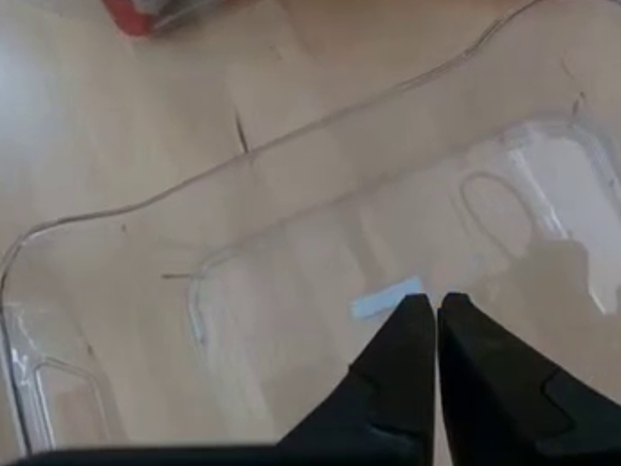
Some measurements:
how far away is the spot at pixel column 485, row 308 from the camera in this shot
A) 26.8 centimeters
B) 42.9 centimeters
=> A) 26.8 centimeters
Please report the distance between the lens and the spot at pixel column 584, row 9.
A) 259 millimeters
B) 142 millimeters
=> A) 259 millimeters
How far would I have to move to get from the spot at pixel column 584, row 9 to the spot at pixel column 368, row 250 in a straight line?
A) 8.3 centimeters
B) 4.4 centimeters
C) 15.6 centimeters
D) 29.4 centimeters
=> C) 15.6 centimeters
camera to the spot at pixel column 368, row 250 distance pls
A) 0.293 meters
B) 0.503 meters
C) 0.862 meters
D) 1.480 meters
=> A) 0.293 meters
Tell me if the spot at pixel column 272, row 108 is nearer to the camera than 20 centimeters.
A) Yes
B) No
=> B) No
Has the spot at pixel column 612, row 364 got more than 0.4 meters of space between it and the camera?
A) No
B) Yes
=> A) No
